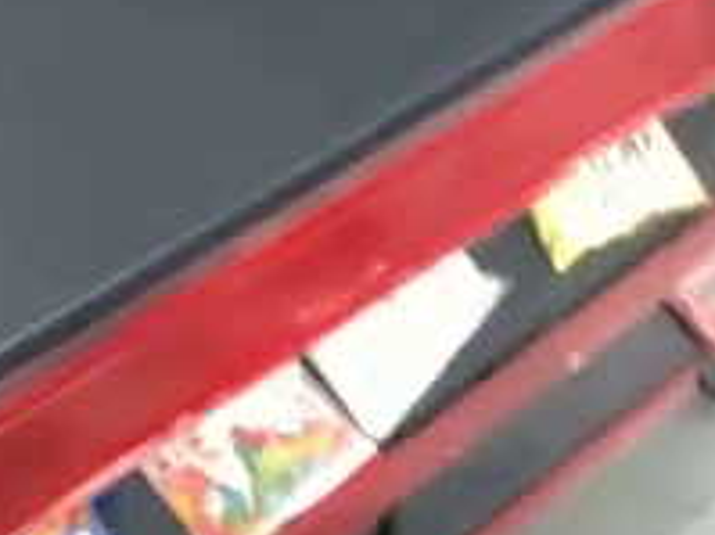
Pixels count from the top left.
1. Need depth of pixel (314, 174) from the camera. No need to be exact. Write numbers in words.
Thirty-one centimetres
2. Let me check the distance from pixel (486, 278) to pixel (429, 116). No need to be exact. Write numbers in words.
Forty-seven centimetres
3. Camera-to-pixel (540, 91) range? No need to be exact. Write numbers in words.
Thirty-four centimetres
4. From the camera's point of view, which is nearer: pixel (429, 116) or pixel (619, 235)?
Pixel (429, 116)
5. If you measured straight from pixel (429, 443) to pixel (314, 174) with a ruler, what would you get? No need to be exact. Write numbers in words.
Forty-seven centimetres
6. how far away is pixel (357, 199) from pixel (619, 235)
No need to be exact. Write numbers in words.
Fifty-five centimetres
7. Range to pixel (486, 278)? No need to be exact. Write numbers in words.
Seventy-nine centimetres
